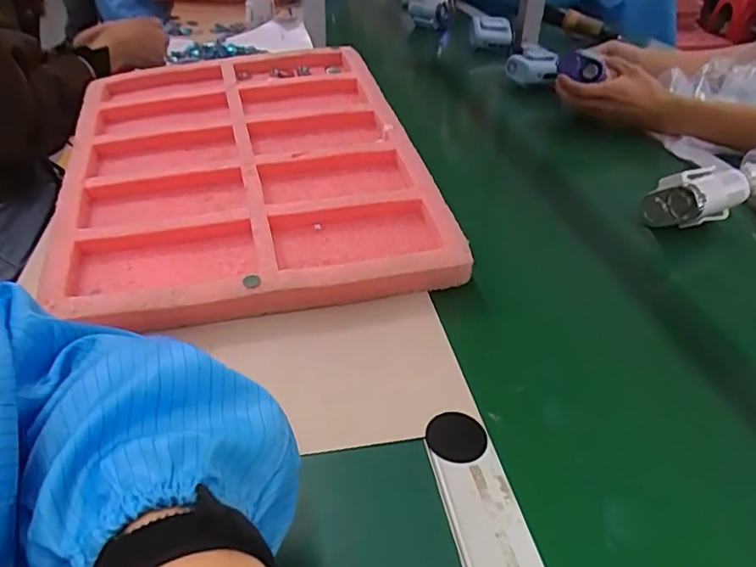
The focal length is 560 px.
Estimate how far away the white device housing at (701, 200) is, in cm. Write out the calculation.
Edge pixels: (641, 210), (749, 186)
Actual size ≈ 11.3 cm
Apparent size = √((749 − 641)² + (210 − 186)²) = 111 px
Distance = focal length × actual size ÷ apparent size = 560 × 11.3 ÷ 111 = 57.0 cm
